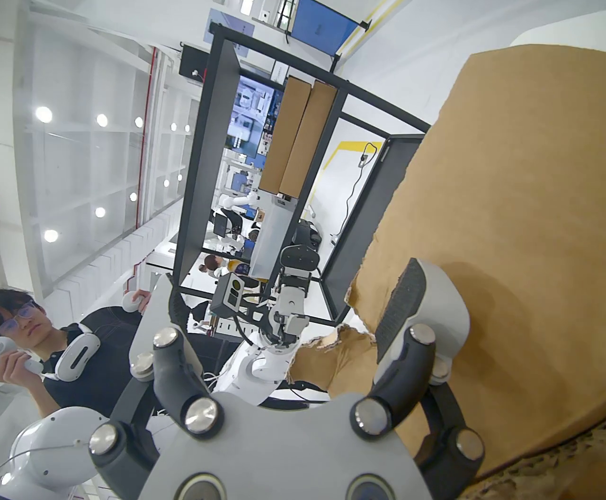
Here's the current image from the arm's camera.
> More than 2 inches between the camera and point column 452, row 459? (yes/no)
yes
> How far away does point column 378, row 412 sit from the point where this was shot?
2.5 inches
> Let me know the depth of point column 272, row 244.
29.6 inches
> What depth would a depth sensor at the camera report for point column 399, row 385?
2.7 inches
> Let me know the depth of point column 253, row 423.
2.5 inches
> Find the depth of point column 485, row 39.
41.1 inches
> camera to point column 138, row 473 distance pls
2.4 inches
